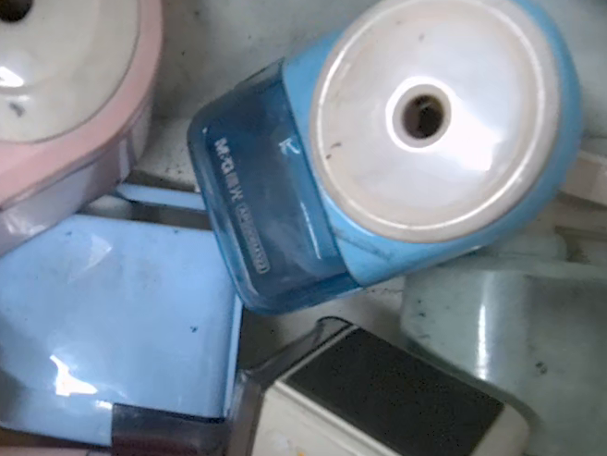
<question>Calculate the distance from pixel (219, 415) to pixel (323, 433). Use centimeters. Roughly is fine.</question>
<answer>4</answer>
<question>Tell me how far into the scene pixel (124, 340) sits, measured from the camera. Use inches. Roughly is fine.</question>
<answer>6</answer>
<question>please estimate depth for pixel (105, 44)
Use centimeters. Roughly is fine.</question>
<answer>12</answer>
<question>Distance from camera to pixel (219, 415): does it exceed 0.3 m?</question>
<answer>No</answer>
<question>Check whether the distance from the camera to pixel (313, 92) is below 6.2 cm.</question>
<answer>No</answer>
